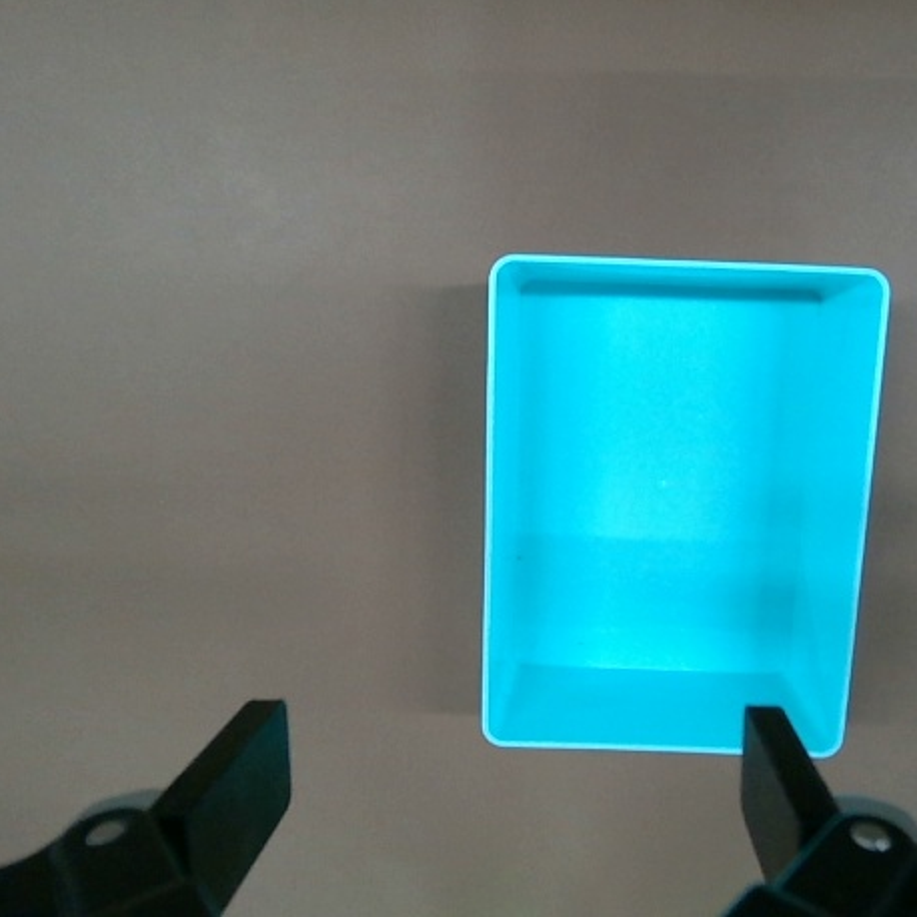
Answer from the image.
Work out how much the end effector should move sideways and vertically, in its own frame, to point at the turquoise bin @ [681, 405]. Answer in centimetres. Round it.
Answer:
It's 9 cm right and 4 cm up in the gripper's frame.
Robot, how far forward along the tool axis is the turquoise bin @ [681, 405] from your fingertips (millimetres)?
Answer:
Close to 409 mm.
